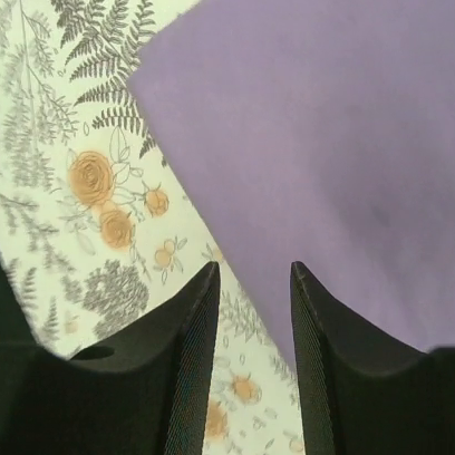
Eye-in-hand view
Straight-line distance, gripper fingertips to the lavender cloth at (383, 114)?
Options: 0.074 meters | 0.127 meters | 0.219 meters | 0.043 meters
0.127 meters
